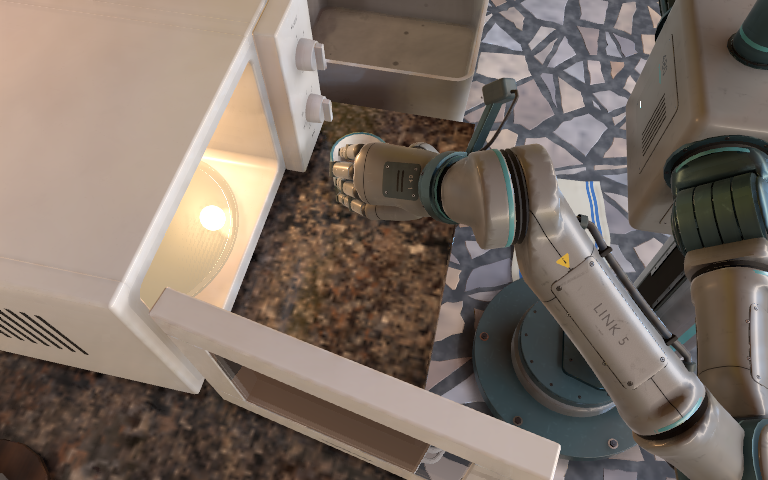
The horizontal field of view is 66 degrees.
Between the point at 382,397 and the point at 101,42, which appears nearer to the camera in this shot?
the point at 382,397

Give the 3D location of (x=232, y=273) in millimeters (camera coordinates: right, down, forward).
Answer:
(-197, 44, 766)

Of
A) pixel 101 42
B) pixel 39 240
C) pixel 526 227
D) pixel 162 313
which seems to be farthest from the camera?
pixel 101 42

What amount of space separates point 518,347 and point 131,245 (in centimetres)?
124.8

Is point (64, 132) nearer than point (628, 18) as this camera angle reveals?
Yes

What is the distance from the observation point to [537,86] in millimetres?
2232

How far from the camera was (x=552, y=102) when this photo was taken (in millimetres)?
2192

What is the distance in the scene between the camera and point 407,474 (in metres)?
0.630

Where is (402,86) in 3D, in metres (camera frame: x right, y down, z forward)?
(0.035, -0.288, 1.107)

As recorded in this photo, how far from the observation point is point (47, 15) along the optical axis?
0.684 meters

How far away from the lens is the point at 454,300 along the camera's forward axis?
178.6 cm

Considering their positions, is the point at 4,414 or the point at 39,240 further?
the point at 4,414

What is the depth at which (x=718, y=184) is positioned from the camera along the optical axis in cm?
67.2

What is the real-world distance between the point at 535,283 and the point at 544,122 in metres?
1.796

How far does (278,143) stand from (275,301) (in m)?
0.221

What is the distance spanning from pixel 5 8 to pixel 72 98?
18.7 centimetres

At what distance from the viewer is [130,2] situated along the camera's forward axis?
694 mm

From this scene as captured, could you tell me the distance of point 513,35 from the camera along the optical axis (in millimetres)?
2381

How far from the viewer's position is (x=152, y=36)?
66.3cm

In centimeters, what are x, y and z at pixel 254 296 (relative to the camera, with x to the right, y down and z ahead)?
(-17.4, 7.6, 79.4)

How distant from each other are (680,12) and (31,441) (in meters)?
0.981

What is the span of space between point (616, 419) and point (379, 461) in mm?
1131

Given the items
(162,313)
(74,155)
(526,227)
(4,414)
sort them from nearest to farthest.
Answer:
(526,227) < (162,313) < (74,155) < (4,414)
